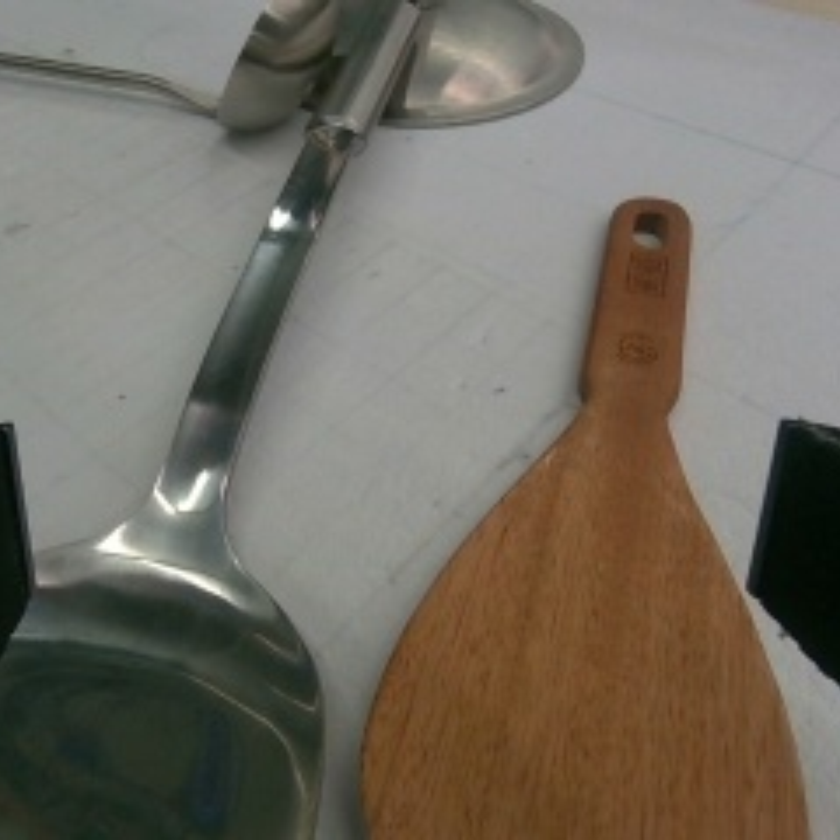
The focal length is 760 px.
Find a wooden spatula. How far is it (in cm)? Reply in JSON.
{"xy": [579, 719], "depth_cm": 13.9}
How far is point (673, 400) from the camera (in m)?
0.19
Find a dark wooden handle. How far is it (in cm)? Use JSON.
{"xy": [635, 344], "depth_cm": 20.2}
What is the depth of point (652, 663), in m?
0.15
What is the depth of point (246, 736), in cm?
14.5
